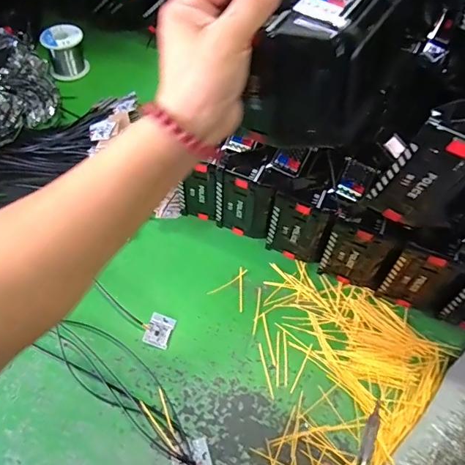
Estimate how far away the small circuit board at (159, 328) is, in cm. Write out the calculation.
Edges: (165, 315), (153, 346)
Physical span ≈ 3.4 cm
Span in pixels = √((165 − 153)² + (346 − 315)²) = 33 px
Focal length ≈ 430 px
Depth = focal length × physical span / span in pixels = 430 × 3.4 / 33 = 44.3 cm
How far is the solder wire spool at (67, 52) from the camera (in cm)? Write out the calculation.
Edges: (64, 23), (65, 81)
Physical span ≈ 9.4 cm
Span in pixels = √((65 − 64)² + (81 − 23)²) = 58 px
Depth = focal length × physical span / span in pixels = 430 × 9.4 / 58 = 69.7 cm
